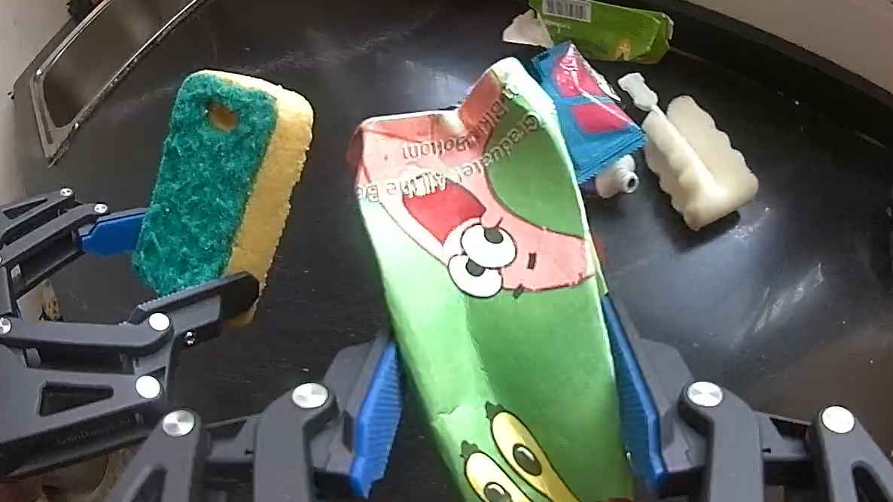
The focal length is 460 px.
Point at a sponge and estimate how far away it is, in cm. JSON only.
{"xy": [240, 134], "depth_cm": 14.7}
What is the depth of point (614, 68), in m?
0.349
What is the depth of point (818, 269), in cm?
24.5
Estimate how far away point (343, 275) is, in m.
0.275
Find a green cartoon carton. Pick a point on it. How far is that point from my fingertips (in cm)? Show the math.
Where the fingertips would meet: pixel (513, 323), depth ≈ 12.9 cm
Green cartoon carton: pixel (470, 202), depth ≈ 11.8 cm
Ahead = object depth − fingertip depth = 11.8 − 12.9 = -1.1 cm
Right of the fingertips ≈ -1.1 cm
Down from the fingertips ≈ -3.5 cm
Total distance = √(ahead² + right² + down²) = √((-1.1)² + (-1.1)² + (-3.5)²) = 3.8 cm
